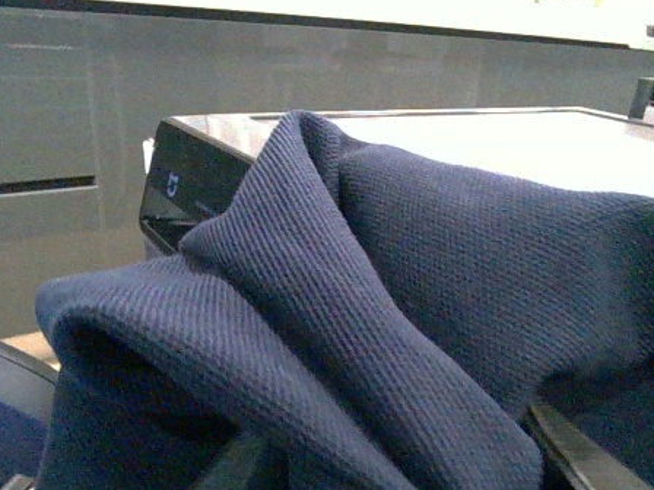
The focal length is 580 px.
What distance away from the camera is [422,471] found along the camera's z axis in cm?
6.7

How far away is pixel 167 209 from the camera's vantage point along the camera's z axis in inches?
15.85

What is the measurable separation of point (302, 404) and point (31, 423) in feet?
1.33

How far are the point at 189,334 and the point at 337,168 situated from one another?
4.0cm

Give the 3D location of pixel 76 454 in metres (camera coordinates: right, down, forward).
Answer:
(-0.044, 0.037, 0.102)

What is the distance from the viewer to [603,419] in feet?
0.31

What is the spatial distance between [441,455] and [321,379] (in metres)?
0.02

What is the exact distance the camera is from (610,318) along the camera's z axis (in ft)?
0.28

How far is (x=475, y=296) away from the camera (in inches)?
3.30

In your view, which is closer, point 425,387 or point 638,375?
point 425,387

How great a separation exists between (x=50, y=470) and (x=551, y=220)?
3.85 inches

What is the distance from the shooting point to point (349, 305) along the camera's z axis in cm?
7.3

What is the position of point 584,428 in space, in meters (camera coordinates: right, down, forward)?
(0.043, 0.030, 0.093)

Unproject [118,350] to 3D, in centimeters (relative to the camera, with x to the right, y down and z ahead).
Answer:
(-2.9, 1.5, 8.1)

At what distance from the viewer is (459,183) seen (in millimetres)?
94

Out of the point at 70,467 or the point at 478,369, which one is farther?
the point at 70,467

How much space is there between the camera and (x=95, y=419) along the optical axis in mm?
97

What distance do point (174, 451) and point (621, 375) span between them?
75 mm

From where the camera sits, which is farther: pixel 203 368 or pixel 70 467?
pixel 70 467

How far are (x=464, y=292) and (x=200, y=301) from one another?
37 millimetres

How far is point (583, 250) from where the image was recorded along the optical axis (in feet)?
0.28
